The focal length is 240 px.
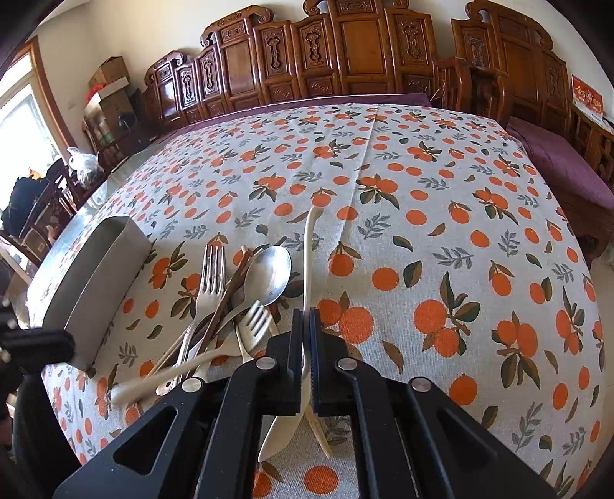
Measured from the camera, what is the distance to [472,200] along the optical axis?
206 mm

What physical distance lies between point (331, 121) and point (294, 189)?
24.3cm

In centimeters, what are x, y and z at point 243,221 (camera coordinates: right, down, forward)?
(-6.9, -4.2, 25.7)

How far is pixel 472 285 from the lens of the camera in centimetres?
15.3

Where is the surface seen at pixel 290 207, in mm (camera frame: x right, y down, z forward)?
(-16, -56, 254)

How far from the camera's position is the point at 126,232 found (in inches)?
8.80

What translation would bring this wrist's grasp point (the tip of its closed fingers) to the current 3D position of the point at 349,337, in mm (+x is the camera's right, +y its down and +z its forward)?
(29, 17, 24)

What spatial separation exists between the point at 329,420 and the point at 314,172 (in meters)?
0.271

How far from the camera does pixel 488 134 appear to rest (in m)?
0.303

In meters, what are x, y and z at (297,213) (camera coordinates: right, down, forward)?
(-0.009, -0.048, 0.245)

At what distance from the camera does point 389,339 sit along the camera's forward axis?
145mm

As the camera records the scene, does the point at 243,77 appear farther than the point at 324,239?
Yes

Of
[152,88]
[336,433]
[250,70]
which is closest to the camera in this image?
[336,433]

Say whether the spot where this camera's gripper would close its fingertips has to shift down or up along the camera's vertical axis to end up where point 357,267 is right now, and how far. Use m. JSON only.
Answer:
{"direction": "up", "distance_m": 0.030}

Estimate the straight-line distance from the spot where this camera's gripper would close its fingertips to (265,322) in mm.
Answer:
48

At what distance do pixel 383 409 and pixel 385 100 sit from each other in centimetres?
105.2

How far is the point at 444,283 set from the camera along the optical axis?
16.0 centimetres

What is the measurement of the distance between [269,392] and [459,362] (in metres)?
0.128

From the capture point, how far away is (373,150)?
30.4cm

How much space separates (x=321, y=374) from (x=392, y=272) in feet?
0.398

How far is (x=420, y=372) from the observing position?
0.126 meters

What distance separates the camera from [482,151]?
10.48 inches

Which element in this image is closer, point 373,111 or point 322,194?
point 322,194

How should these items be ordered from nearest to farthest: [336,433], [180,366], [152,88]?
[336,433], [180,366], [152,88]

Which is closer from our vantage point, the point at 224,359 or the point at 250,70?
the point at 224,359

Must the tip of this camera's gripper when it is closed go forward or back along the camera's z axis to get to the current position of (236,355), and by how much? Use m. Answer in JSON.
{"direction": "forward", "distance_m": 0.028}

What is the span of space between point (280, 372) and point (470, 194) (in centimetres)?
26.5
